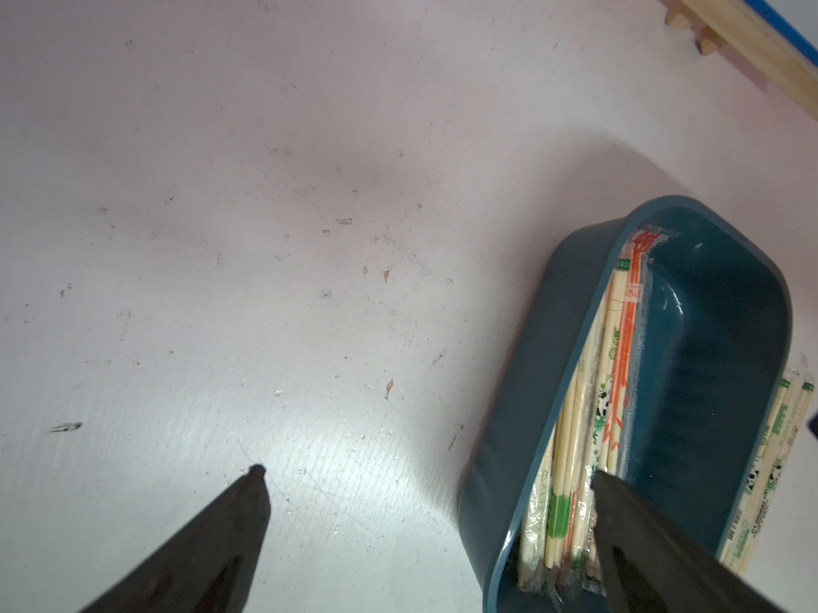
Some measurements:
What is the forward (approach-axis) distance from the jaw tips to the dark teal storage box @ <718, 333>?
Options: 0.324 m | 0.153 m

0.153 m

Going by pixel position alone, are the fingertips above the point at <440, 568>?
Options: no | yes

yes

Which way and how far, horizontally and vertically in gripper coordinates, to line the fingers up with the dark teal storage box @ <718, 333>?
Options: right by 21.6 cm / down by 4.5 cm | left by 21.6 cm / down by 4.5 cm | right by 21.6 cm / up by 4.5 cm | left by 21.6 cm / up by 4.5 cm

right by 21.6 cm / down by 4.5 cm

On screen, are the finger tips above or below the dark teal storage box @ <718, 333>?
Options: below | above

below

